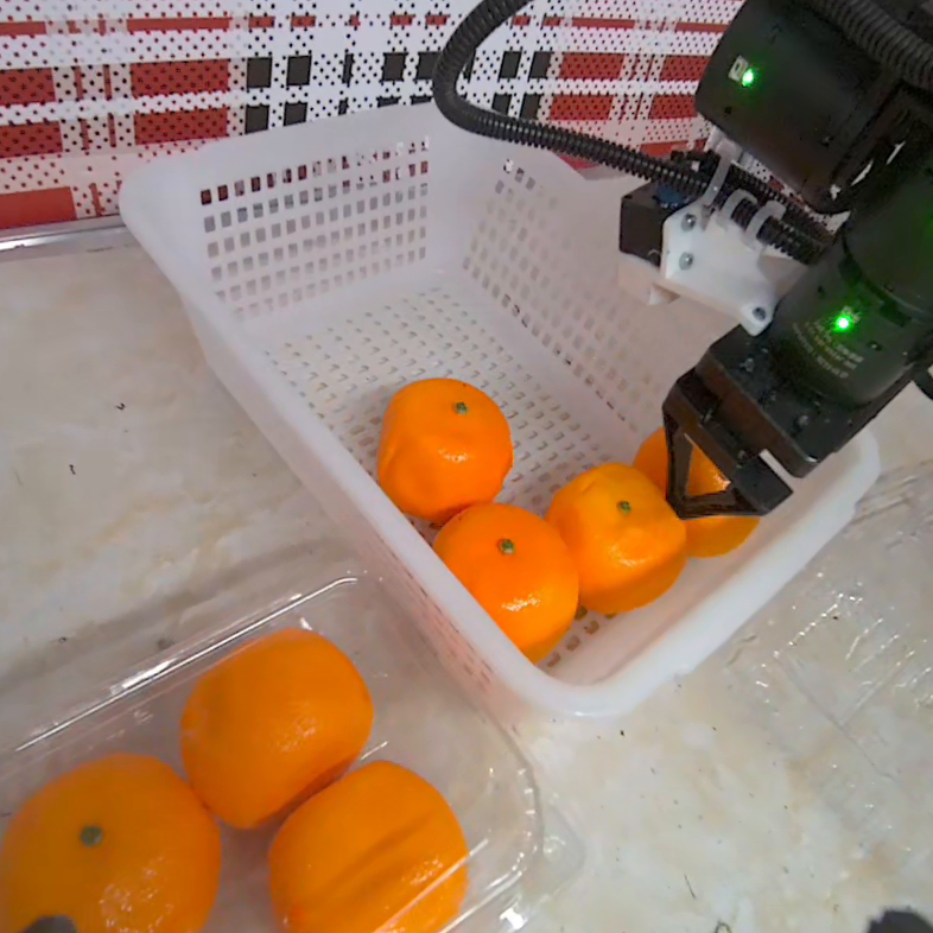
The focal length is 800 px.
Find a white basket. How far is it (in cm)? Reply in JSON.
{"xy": [374, 251], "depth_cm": 51.3}
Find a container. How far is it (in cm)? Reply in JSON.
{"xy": [105, 700], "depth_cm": 35.2}
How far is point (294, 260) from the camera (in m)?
0.47
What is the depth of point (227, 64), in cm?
54.9
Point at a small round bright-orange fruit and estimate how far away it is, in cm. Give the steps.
Pixel: (113, 838)
Endpoints: (6, 828), (215, 892)
Span in the image = sqrt((215 - 6)**2 + (892 - 828)**2) = 219 px
Real span ~ 7.3 cm
Distance = focal length * real span / span in the image = 800 * 7.3 / 219 = 26.7 cm
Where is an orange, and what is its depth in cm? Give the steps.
Pixel: (279, 705)
Endpoints: (227, 658), (316, 790)
Span in the image = sqrt((316 - 227)**2 + (790 - 658)**2) = 159 px
Real span ~ 5.8 cm
Distance = focal length * real span / span in the image = 800 * 5.8 / 159 = 29.2 cm
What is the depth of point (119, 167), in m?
0.56
